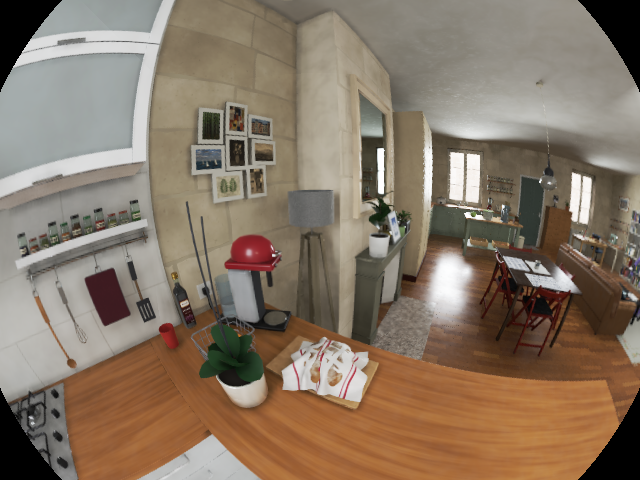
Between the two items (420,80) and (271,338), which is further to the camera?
(420,80)

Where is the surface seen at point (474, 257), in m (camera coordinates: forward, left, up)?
(3.895, -3.477, -0.394)

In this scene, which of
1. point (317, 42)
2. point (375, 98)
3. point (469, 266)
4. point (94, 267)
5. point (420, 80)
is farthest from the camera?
point (469, 266)

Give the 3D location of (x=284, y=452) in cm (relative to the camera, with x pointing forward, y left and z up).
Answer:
(35.8, 9.5, -56.8)

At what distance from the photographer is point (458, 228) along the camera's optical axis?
209.50 inches

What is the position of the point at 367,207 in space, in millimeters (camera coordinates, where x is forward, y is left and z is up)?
(1712, -392, 268)

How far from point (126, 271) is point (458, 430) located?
133.2 centimetres

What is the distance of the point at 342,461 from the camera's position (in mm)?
332

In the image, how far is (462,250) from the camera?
436.5 cm

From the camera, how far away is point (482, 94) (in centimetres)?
189.3

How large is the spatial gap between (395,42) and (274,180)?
180.2 cm

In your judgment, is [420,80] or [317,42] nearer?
[317,42]

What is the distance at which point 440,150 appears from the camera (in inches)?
217.42

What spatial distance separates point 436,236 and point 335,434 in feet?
20.323

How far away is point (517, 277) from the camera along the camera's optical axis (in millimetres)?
1458

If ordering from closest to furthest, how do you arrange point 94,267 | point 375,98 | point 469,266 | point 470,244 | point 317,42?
point 94,267 → point 317,42 → point 375,98 → point 469,266 → point 470,244

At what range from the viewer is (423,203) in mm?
2755

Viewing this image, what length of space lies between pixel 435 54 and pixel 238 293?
267.5cm

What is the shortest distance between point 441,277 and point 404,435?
131.49 inches

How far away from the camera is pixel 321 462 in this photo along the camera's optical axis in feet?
1.086

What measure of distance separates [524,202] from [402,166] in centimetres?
531.4

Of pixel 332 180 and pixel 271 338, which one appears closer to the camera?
pixel 271 338

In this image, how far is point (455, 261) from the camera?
3.773 metres
